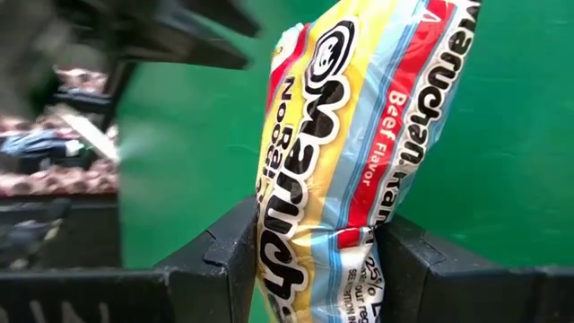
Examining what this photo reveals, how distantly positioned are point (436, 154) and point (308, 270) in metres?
0.083

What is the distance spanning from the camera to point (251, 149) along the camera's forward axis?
8.60 inches

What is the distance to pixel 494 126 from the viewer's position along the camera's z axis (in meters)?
0.109

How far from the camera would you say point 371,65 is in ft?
0.229

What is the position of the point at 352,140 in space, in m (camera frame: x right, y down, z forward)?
(0.017, -0.005, 0.071)

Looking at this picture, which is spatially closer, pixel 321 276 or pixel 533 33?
pixel 321 276

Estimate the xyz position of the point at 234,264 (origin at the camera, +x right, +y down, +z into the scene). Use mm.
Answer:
(-11, 24, 67)

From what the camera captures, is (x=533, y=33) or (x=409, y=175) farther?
(x=533, y=33)

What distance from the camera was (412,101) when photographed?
0.069 meters

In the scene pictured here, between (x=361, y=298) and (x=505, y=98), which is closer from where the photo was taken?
(x=361, y=298)

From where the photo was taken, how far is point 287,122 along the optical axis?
3.29 inches

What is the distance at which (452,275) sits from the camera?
52 mm

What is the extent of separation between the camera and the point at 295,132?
0.079m

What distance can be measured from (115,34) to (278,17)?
11.2 centimetres

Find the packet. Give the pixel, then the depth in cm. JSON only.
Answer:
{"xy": [310, 223], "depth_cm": 7.4}

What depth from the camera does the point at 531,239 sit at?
0.325 feet

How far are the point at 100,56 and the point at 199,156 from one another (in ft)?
0.461

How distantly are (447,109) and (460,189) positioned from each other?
5.9cm
